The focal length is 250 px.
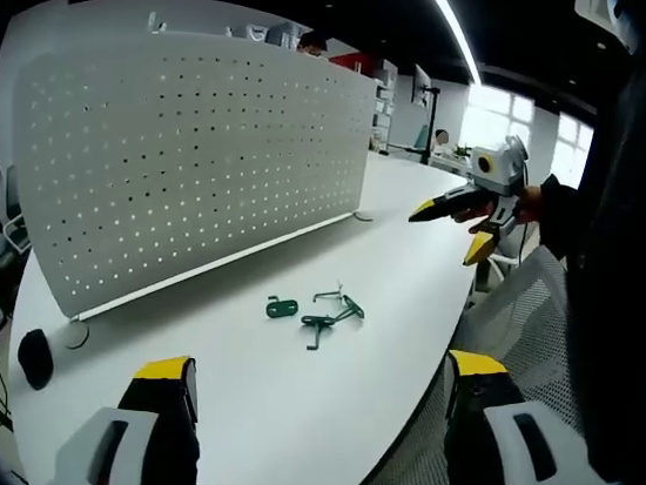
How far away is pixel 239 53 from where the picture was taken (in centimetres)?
26.7

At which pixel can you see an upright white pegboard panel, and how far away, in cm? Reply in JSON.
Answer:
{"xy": [175, 154], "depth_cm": 27.6}

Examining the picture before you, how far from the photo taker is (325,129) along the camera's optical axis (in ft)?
1.542

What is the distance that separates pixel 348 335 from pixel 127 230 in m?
0.332

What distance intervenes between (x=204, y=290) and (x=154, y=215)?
137 millimetres

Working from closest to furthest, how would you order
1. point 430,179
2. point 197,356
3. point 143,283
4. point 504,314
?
point 197,356 → point 504,314 → point 143,283 → point 430,179

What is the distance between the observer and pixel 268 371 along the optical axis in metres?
0.247

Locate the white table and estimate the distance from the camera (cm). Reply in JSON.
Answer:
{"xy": [257, 410], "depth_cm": 20.3}

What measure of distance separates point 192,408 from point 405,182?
1.215 meters

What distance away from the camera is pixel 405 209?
783mm

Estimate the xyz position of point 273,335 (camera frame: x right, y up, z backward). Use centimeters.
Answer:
(-6.3, -11.8, -29.6)

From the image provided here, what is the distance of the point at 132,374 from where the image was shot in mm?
194

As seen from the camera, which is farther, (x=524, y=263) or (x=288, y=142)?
(x=288, y=142)

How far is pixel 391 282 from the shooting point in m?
0.424

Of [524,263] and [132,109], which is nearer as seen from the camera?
[132,109]

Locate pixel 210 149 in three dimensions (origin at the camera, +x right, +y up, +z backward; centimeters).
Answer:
(-16.0, 13.3, -31.4)

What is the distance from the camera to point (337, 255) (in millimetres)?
485

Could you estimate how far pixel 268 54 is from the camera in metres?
0.301

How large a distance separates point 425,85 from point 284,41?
1.618 m
